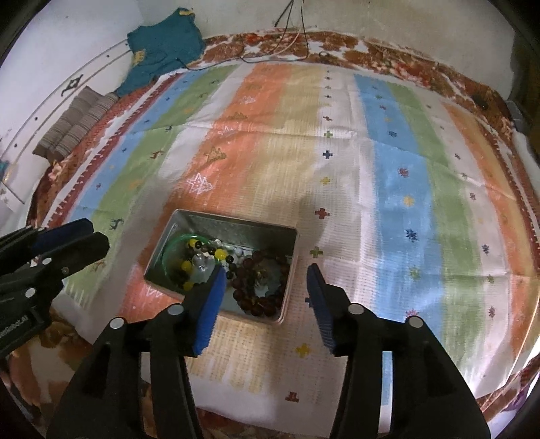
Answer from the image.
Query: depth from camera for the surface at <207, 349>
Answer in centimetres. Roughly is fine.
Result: 19 cm.
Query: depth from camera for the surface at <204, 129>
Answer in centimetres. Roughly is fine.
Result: 38 cm.
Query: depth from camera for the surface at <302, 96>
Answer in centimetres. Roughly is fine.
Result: 43 cm.
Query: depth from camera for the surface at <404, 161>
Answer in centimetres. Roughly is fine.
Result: 31 cm.
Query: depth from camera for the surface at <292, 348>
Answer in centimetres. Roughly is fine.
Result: 19 cm.
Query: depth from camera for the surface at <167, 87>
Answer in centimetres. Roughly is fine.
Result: 55 cm.
